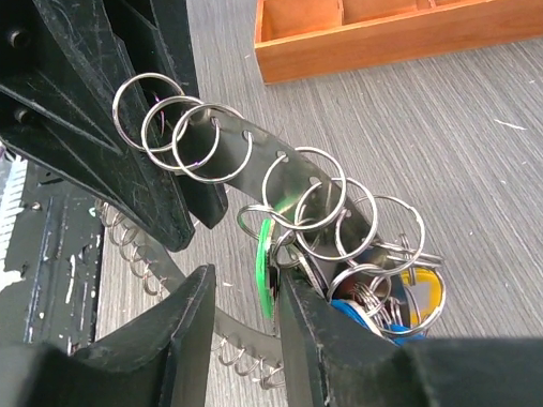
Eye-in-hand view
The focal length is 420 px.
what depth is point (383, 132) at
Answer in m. ~0.390 m.
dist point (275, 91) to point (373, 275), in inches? ~14.3 in.
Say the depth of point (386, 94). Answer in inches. ~16.4 in.
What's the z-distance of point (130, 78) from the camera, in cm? ~11.7 cm.
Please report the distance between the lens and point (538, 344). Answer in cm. ~3.5 cm.
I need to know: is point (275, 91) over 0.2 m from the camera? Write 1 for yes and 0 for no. 1
